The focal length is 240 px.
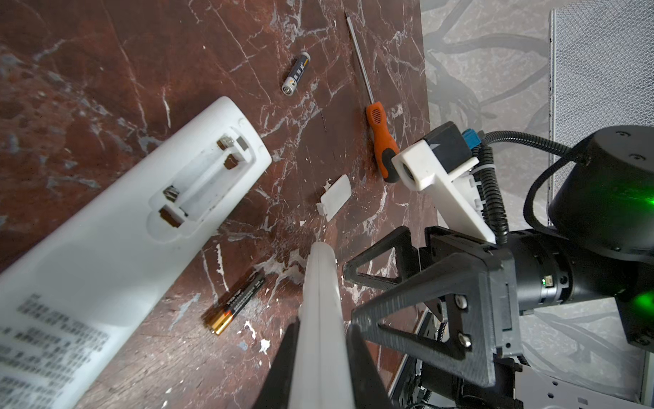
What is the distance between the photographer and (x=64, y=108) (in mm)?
103

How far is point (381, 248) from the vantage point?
24.6 cm

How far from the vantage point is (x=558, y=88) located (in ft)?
1.461

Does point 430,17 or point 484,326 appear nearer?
point 484,326

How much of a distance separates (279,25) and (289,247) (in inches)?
6.83

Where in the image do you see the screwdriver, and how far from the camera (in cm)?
(383, 135), 31.0 cm

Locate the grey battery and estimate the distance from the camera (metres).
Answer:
(297,74), 0.200 metres

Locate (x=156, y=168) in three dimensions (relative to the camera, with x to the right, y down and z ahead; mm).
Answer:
(-82, -16, 115)

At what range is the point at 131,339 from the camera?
0.122 meters

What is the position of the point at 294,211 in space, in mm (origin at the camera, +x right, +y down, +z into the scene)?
(-28, 5, 211)

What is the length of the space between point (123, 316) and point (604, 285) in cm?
29.1

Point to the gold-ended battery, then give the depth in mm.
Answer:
(236,305), 158 mm

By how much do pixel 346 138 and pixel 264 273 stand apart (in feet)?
0.548

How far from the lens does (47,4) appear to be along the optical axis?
98 mm

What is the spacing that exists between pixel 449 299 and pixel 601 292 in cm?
12.1

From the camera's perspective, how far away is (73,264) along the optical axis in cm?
9.3

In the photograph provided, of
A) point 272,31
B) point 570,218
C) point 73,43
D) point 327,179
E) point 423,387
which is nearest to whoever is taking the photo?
point 73,43

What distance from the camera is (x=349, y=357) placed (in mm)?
77

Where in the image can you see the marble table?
(93, 60)

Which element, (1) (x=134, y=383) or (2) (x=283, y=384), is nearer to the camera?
(2) (x=283, y=384)

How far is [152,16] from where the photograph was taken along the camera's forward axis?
0.127m
